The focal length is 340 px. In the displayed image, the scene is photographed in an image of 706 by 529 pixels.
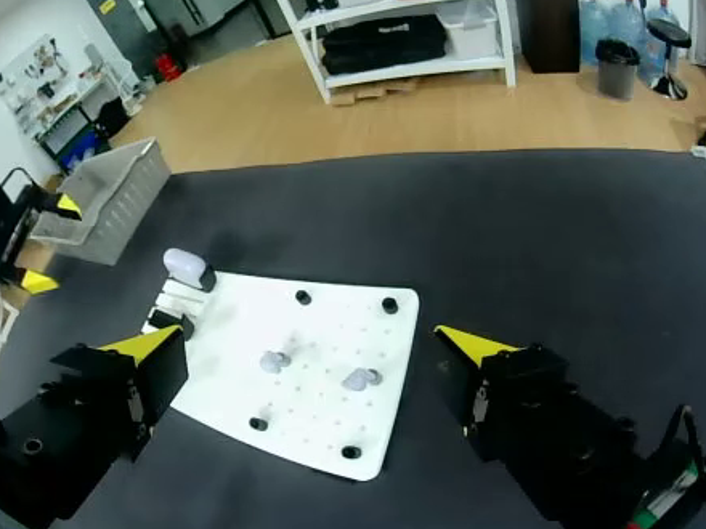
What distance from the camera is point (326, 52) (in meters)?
1.72

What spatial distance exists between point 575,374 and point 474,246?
0.15m

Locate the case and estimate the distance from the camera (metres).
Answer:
(190, 270), 0.323 metres

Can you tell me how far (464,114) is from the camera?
152.9 centimetres

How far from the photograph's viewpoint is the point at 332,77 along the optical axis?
1.82m

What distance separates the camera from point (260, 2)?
9.225 feet

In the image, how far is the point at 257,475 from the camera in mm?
234

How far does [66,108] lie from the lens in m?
2.54

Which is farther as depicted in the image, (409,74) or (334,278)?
(409,74)

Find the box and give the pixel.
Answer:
[117, 181]

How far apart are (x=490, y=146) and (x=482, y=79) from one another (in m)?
0.61

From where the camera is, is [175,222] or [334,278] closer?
[334,278]

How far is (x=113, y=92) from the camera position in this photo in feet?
10.48

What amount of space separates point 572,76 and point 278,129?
1846 mm

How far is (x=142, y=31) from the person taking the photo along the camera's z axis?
2974 millimetres

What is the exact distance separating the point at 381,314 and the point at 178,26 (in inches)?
180.93

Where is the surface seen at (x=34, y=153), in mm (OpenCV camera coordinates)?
(-3546, -1098, 2384)

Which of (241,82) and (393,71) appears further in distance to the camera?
(241,82)

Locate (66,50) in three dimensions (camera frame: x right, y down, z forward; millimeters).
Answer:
(-3453, -2473, 2365)
